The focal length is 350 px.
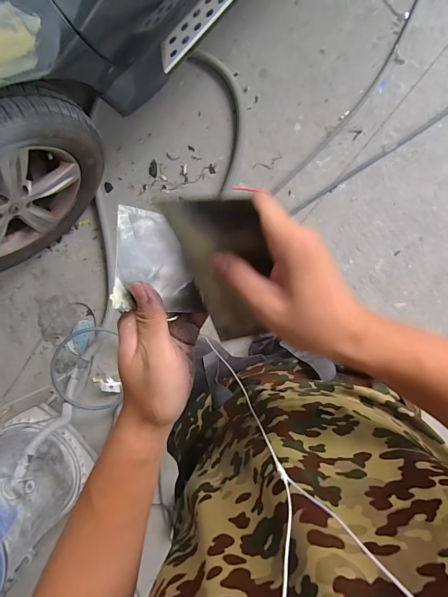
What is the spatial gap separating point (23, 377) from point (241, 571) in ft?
4.578

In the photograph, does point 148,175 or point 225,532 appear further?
point 148,175

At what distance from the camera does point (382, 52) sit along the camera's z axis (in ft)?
4.119

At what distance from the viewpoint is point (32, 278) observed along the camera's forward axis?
1.363 m

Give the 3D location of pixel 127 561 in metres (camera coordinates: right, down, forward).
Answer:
(-0.083, 0.228, 0.305)

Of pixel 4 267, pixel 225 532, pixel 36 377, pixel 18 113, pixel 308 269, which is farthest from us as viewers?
pixel 36 377

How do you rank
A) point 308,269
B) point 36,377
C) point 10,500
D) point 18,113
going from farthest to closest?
point 36,377 → point 10,500 → point 18,113 → point 308,269

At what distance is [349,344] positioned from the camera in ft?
0.830

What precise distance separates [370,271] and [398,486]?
1.145 metres

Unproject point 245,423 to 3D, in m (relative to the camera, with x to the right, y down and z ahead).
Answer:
(0.023, 0.135, 0.378)

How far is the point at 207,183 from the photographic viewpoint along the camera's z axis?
1.314 metres

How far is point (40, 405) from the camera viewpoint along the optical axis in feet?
4.177

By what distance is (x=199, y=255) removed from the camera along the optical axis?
0.282 metres

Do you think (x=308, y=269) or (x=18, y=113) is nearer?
(x=308, y=269)

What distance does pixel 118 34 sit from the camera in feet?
2.961

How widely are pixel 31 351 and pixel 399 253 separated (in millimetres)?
1449

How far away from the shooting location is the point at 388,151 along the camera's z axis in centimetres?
127.0

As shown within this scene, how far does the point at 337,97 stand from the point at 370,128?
16.3cm

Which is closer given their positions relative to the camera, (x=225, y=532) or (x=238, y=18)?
(x=225, y=532)

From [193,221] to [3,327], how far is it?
4.680 feet

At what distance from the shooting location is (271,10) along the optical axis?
1272 millimetres

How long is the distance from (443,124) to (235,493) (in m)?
1.461

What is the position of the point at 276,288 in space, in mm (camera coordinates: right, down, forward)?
(37, -7, 249)
